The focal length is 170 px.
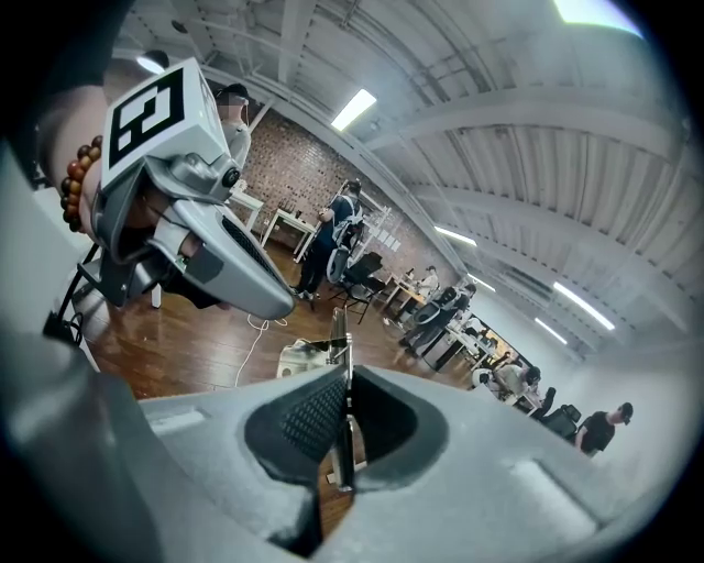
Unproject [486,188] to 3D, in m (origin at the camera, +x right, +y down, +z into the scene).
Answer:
(2.232, -1.586, 2.091)

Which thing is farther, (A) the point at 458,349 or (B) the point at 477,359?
(B) the point at 477,359

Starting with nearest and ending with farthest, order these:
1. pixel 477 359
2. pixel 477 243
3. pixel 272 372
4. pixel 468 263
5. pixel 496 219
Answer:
pixel 272 372 < pixel 496 219 < pixel 477 243 < pixel 477 359 < pixel 468 263

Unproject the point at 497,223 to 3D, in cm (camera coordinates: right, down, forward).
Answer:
(303.6, -125.7, 270.8)

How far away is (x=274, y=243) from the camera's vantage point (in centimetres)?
335.5

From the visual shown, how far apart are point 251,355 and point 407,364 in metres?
2.217

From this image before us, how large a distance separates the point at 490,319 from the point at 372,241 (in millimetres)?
4795

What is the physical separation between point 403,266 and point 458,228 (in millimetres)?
2082

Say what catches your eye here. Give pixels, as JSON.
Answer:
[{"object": "clip", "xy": [342, 368]}]

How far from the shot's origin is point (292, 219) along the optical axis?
2827mm

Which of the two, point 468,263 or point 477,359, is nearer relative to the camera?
point 477,359

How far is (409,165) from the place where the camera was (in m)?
3.017

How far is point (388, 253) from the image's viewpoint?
4.844 meters

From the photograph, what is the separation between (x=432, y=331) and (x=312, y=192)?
11.574 feet

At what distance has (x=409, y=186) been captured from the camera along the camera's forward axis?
148.09 inches

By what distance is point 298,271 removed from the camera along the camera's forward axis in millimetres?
2967

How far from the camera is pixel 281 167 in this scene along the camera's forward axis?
2714 mm

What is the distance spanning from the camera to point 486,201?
2121mm
